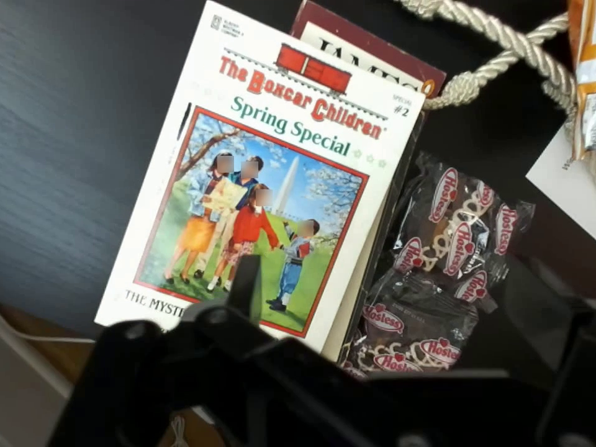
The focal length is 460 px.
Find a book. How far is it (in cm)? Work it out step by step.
Position in the image: (284, 110)
Edge pixels: (150, 160), (366, 237)
Apparent size = √((366 − 150)² + (237 − 160)²) = 229 px
Real size ≈ 13.8 cm
Depth = focal length × real size / apparent size = 460 × 13.8 / 229 = 27.7 cm
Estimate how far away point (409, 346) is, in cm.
32.6
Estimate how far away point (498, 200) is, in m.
0.318
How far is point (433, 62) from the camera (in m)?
0.313
